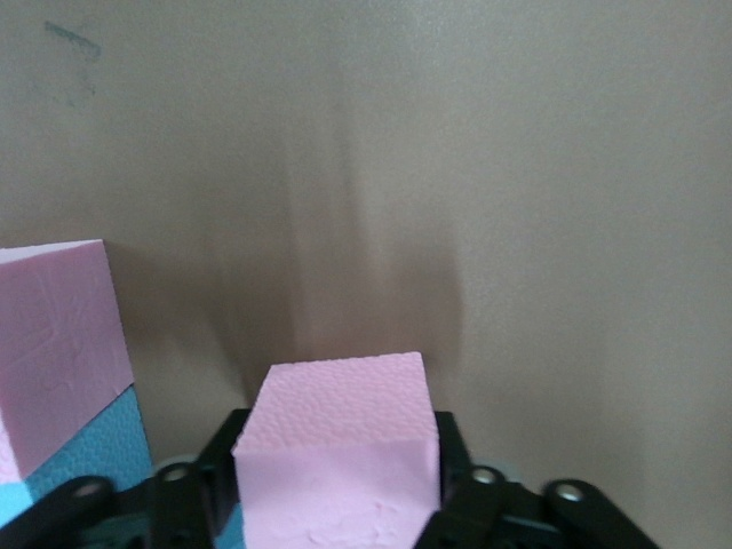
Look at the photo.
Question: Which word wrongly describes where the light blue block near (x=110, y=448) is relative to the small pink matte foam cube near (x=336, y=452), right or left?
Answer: Right

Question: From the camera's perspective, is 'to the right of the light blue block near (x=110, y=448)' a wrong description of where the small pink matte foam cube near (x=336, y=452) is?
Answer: No

